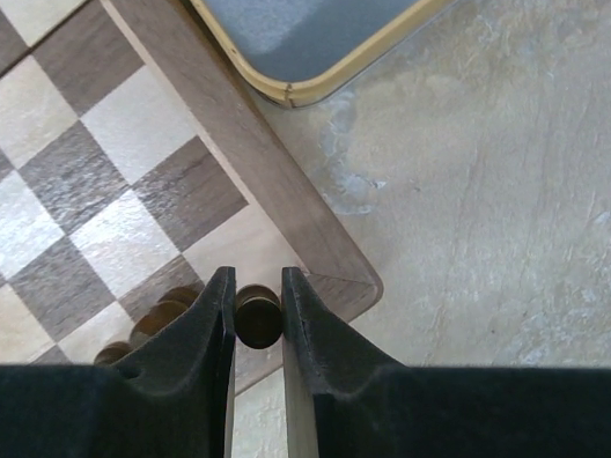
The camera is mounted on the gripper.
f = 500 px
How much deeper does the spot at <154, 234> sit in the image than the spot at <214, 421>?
~0.108 m.
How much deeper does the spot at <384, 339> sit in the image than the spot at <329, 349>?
~0.124 m.
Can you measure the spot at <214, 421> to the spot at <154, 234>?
~0.118 m.
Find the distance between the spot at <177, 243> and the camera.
~0.177 m.
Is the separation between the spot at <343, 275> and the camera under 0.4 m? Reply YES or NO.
YES.
